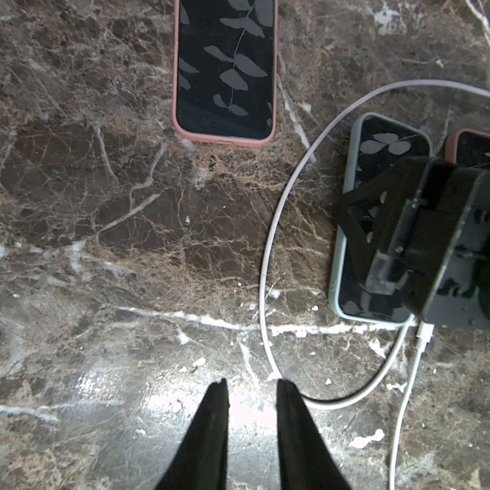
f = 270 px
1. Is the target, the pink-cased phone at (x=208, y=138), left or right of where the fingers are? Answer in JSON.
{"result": "left"}
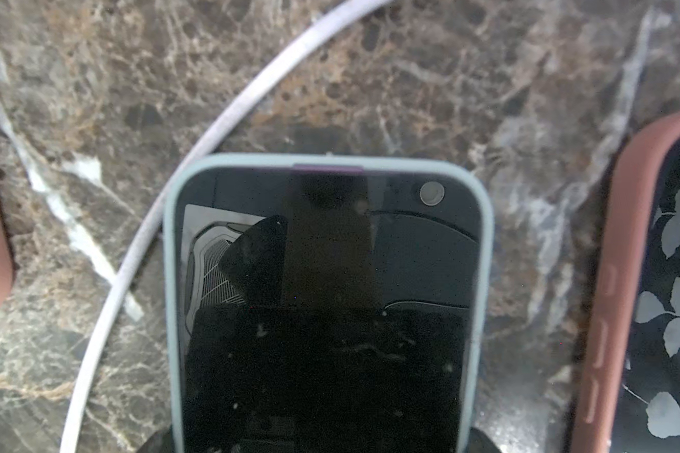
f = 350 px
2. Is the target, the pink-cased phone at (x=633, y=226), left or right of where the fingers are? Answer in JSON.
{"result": "right"}
